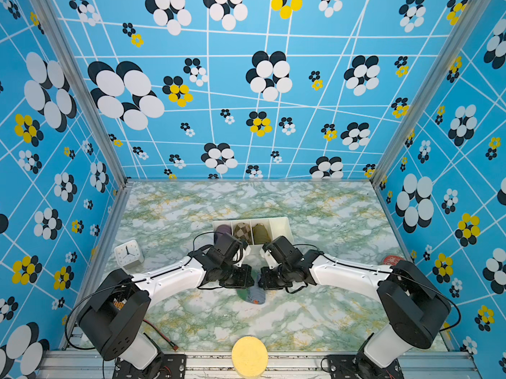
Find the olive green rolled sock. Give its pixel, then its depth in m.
(260, 235), 0.973 m
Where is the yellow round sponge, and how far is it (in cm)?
(250, 355), 74.6 cm
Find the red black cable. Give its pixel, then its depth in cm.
(174, 345), 78.9 cm
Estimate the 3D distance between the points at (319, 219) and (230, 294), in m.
0.480
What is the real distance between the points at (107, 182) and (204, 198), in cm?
42.7
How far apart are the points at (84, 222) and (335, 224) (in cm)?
96.3
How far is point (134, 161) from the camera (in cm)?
119.1
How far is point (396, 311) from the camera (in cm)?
46.3
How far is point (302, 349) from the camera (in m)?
0.787
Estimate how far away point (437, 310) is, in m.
0.466
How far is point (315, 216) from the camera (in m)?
1.097
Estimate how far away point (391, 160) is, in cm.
113.4
